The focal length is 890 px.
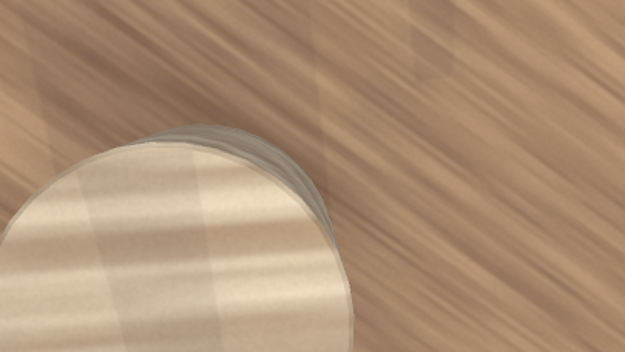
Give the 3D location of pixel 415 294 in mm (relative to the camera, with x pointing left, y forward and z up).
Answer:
(-22, 191, -25)

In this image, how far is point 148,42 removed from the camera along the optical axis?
18.4 centimetres

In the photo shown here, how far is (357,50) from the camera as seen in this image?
7.31 inches

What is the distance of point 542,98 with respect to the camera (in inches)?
7.39

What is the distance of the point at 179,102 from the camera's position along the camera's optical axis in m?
0.186

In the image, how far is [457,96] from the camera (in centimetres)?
18.7

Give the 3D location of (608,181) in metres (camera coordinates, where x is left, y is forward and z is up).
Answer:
(-0.064, 0.190, -0.001)

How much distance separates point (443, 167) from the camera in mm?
189

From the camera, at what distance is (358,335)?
0.629 ft

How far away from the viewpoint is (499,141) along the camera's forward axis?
0.618 feet

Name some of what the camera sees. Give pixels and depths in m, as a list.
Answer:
- cylinder (168,304): 0.129 m
